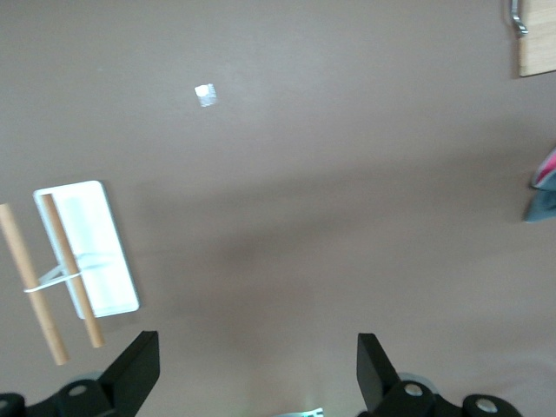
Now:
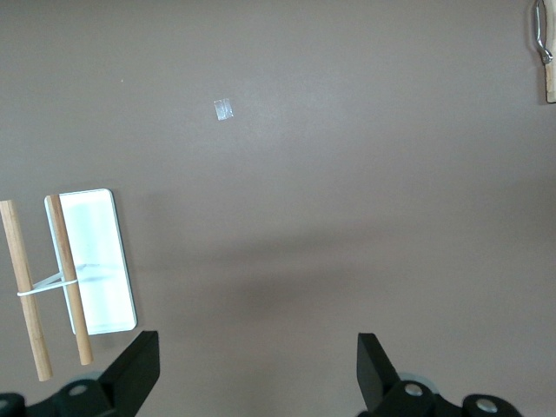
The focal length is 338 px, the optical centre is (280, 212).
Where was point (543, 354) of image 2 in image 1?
[507, 306]
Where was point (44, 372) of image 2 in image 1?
[61, 357]
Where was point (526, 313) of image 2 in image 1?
[495, 272]
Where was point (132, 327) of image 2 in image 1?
[136, 308]
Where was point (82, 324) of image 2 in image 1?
[89, 312]
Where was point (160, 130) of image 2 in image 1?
[144, 119]
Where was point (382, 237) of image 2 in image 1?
[365, 212]
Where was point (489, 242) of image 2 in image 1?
[463, 211]
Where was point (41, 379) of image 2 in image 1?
[59, 363]
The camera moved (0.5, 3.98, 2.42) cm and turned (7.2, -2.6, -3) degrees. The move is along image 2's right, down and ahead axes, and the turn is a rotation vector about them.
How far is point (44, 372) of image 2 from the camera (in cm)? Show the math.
Same point in image 1: (61, 357)
Lens distortion: small
Corrected for the turn = (61, 357) rotated by (-7.2, 2.6, 3) degrees = (61, 393)
Disparity in y = 393 - 372 = 21 px
Pixels from centre = 393 - 212 = 181 px
Depth = (focal length × move down - pixels from centre × move ahead) / disparity = (338 × 3.98 - 181 × 2.42) / 21 = (1345.24 - 438.02) / 21 = 907.22 / 21 = 43.2 cm
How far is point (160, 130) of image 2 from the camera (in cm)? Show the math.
Same point in image 1: (144, 119)
Lens distortion: small
Corrected for the turn = (144, 119) rotated by (-7.2, 2.6, 3) degrees = (169, 158)
Disparity in y = 158 - 130 = 28 px
Pixels from centre = 158 - 212 = -54 px
Depth = (focal length × move down - pixels from centre × move ahead) / disparity = (338 × 3.98 - (-54) × 2.42) / 28 = (1345.24 - (-130.68)) / 28 = 1475.92 / 28 = 52.7 cm
